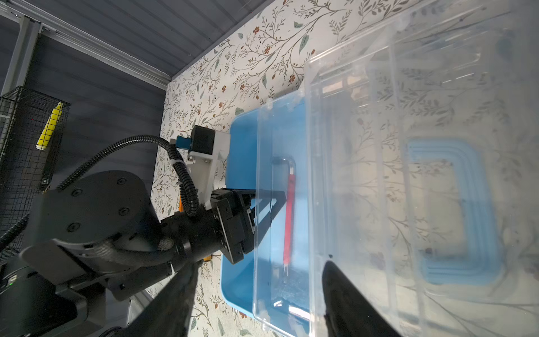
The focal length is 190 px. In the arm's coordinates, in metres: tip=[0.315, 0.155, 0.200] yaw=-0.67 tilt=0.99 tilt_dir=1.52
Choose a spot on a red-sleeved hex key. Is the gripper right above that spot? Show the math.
Red-sleeved hex key: pixel (288, 209)
Spot straight below the gripper: (360, 242)
Error right in the picture ≈ -0.095 m
Error up in the picture ≈ 0.039 m
Picture right, in the arm's axes = (cos(yaw), sin(yaw)) = (cos(-0.67), sin(-0.67)) = (0.784, -0.621)
Picture up, in the arm's axes = (-sin(yaw), cos(yaw)) = (0.621, 0.784)
Move = error right * picture right + error up * picture up = -0.095 * (0.784, -0.621) + 0.039 * (0.621, 0.784) = (-0.050, 0.090) m
Goal = tip + move = (0.315, 0.155) + (-0.050, 0.090) = (0.265, 0.245) m
Length of the move = sqrt((-0.050)^2 + 0.090^2) = 0.103 m
Lined up (within 0.02 m)? 0.103 >= 0.02, so no
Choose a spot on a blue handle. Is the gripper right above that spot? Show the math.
Blue handle: pixel (478, 209)
Spot straight below the gripper: (360, 242)
Error right in the picture ≈ 0.106 m
Error up in the picture ≈ 0.033 m
Picture right, in the arm's axes = (cos(yaw), sin(yaw)) = (cos(-0.67), sin(-0.67)) = (0.784, -0.621)
Picture up, in the arm's axes = (-sin(yaw), cos(yaw)) = (0.621, 0.784)
Move = error right * picture right + error up * picture up = 0.106 * (0.784, -0.621) + 0.033 * (0.621, 0.784) = (0.104, -0.040) m
Goal = tip + move = (0.315, 0.155) + (0.104, -0.040) = (0.419, 0.115) m
Length of the move = sqrt(0.104^2 + (-0.040)^2) = 0.111 m
Lined up (within 0.02 m)? 0.111 >= 0.02, so no
